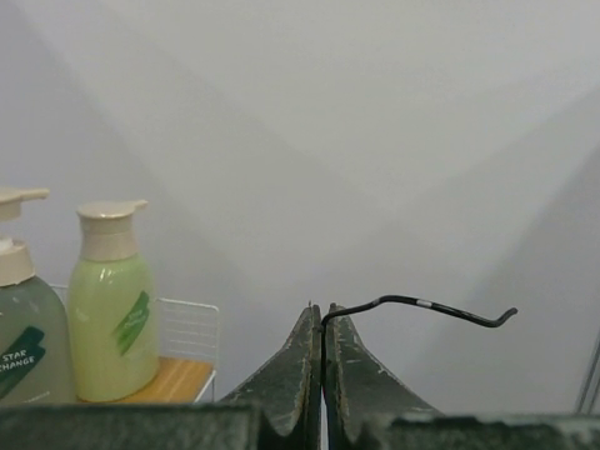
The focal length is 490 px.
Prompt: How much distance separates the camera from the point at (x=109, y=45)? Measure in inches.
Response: 26.2 in.

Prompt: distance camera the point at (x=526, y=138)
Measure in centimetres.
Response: 84.0 cm.

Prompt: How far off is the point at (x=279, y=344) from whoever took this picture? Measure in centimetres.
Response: 84.9 cm.

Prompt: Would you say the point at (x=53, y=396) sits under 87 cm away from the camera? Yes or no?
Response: Yes.

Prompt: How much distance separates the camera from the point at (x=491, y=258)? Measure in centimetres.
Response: 89.8 cm.

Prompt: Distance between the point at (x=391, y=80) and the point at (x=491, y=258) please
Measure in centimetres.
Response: 38.4 cm.

